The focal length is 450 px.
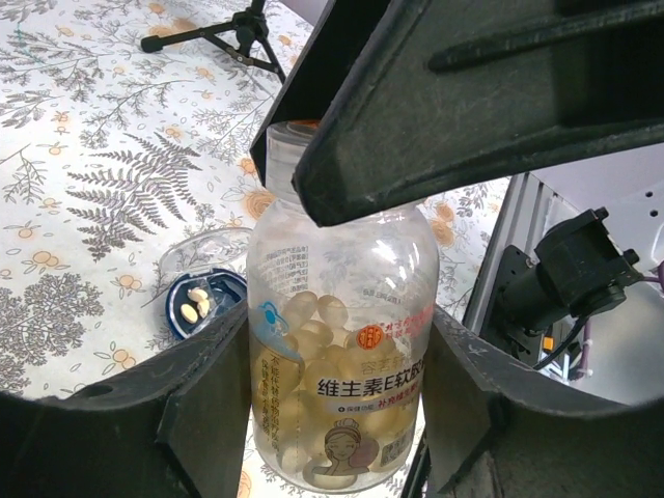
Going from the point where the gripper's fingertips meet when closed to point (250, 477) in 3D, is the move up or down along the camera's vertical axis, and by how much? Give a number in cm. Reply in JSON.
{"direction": "down", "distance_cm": 13.7}

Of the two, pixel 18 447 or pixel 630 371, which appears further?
pixel 630 371

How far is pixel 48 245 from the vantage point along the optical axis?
13.35 inches

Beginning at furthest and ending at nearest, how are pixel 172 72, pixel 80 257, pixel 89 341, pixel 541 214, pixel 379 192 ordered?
pixel 541 214 > pixel 172 72 > pixel 80 257 > pixel 89 341 > pixel 379 192

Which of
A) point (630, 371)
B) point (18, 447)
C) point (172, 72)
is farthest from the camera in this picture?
point (630, 371)

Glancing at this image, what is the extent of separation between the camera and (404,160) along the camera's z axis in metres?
0.083

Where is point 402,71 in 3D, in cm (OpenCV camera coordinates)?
(1.2, -3.1, 7.8)

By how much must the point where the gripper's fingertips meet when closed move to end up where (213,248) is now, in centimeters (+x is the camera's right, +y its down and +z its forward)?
(-10.7, -2.1, 24.9)

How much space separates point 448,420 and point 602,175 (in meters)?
0.726

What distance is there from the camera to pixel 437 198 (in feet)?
1.912

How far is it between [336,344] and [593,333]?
57.1cm

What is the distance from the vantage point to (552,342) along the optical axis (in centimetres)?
50.6

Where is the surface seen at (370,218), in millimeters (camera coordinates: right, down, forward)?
(9, -7, 99)

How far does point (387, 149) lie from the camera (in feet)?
0.267

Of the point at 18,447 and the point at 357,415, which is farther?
the point at 357,415

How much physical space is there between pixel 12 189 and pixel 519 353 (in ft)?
1.612

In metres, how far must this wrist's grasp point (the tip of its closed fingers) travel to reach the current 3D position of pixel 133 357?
0.229

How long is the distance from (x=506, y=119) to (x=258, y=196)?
0.384 metres

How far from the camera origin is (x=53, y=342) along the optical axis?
303mm

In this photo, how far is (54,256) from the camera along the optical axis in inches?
13.24

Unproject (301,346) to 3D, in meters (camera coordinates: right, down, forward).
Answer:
(-0.007, 0.023, 0.104)

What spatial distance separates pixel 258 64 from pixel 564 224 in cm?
38.9

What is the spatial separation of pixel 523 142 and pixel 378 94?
33mm

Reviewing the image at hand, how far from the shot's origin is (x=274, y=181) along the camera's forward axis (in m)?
0.100

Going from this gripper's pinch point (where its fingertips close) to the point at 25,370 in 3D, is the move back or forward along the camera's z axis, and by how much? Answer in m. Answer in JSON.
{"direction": "forward", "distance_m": 0.138}

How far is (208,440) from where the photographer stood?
9.1 cm
